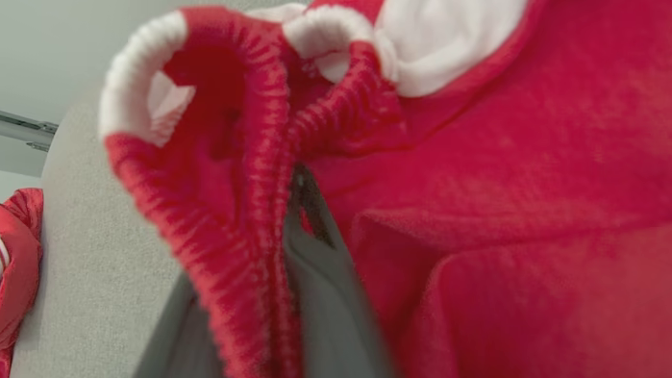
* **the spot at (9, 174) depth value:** 89.9 centimeters
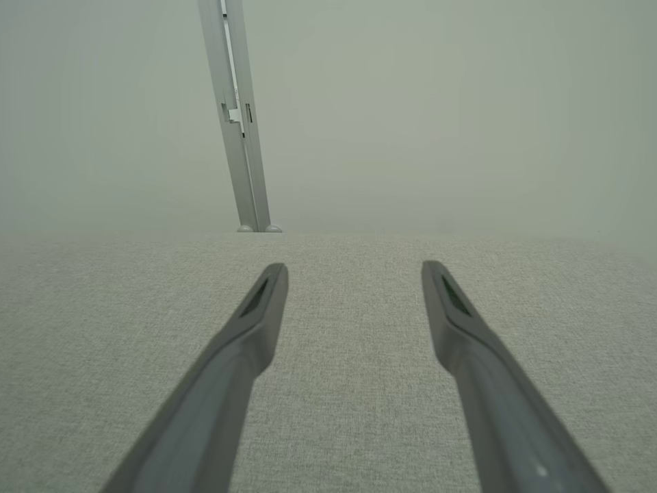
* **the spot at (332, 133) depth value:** 67.1 centimeters
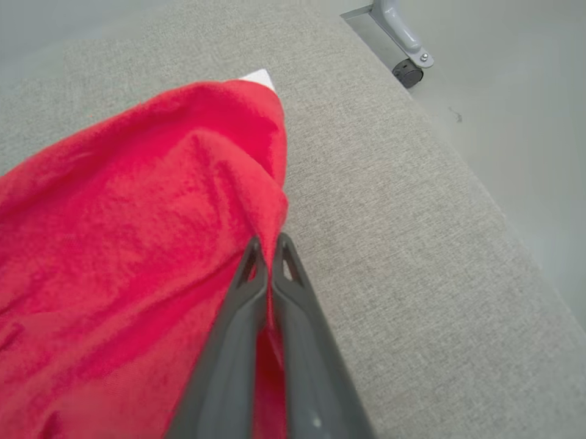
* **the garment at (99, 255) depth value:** 16.1 centimeters
